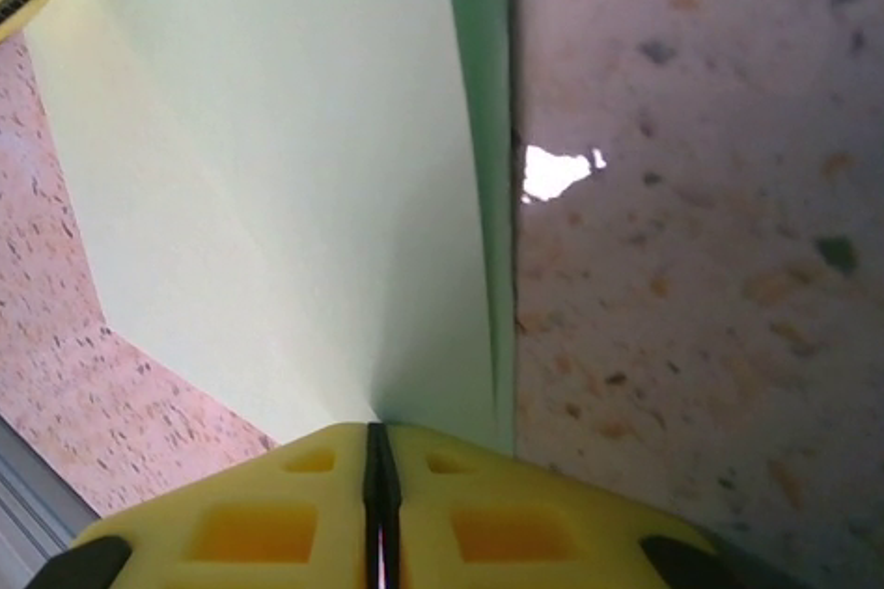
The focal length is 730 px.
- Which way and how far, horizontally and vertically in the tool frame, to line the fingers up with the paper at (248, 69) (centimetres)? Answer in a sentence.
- The gripper should go 1.6 centimetres to the left and 4.8 centimetres up.
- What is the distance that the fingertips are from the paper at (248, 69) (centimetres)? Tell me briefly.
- Close to 5.2 centimetres.
